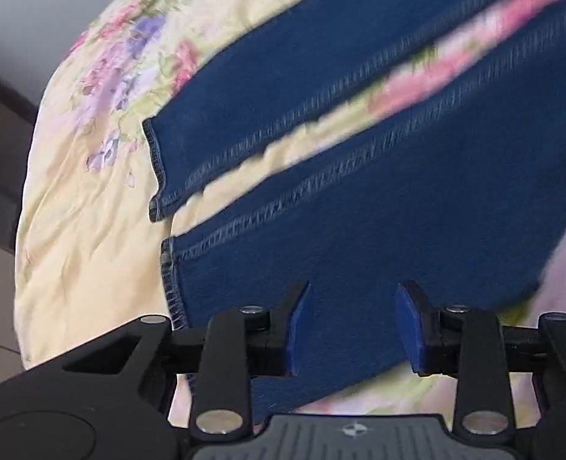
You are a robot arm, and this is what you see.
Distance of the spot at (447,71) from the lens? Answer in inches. 12.3
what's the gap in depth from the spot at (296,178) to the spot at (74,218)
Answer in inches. 8.3
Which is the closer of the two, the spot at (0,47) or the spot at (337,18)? spot at (337,18)
